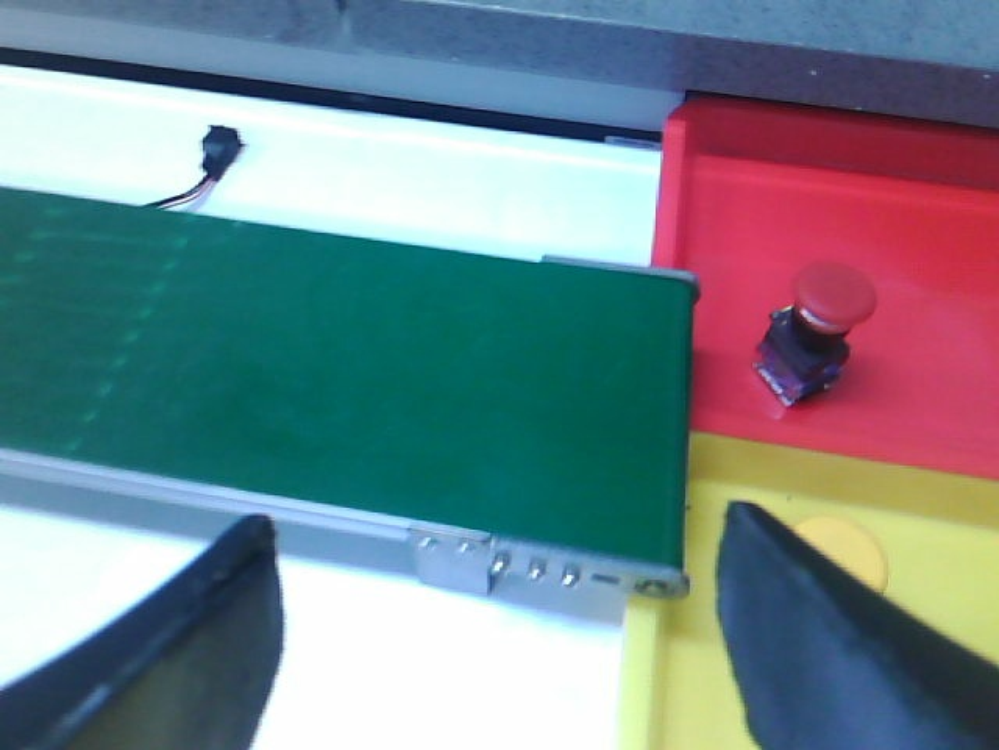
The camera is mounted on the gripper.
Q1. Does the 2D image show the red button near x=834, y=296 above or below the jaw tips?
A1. above

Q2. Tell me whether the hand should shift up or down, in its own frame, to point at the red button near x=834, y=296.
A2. down

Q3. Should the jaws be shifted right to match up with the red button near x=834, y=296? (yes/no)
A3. yes

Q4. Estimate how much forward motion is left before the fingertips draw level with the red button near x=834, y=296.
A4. 25.3 centimetres

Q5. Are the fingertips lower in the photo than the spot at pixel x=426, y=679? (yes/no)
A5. no

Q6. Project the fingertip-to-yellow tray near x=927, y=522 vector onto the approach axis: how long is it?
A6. 23.1 centimetres

